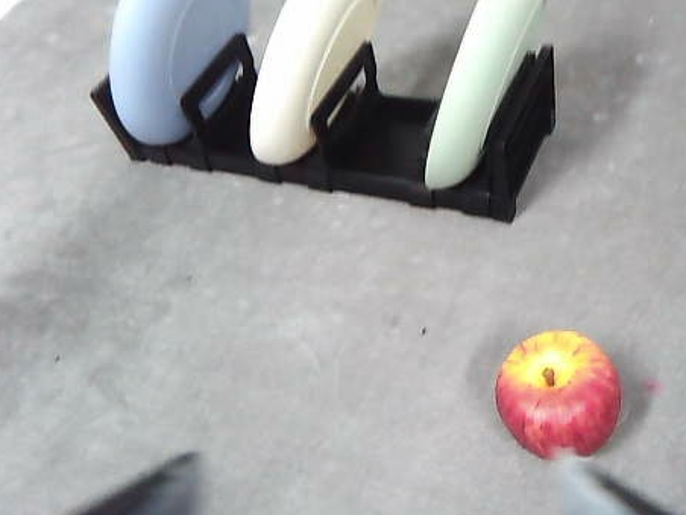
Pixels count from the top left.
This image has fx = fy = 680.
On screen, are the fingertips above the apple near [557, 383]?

No.

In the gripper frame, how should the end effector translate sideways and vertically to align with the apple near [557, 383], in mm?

The gripper should go 94 mm right and 92 mm down.

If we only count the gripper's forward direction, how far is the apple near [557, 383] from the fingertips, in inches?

9.3 in ahead.

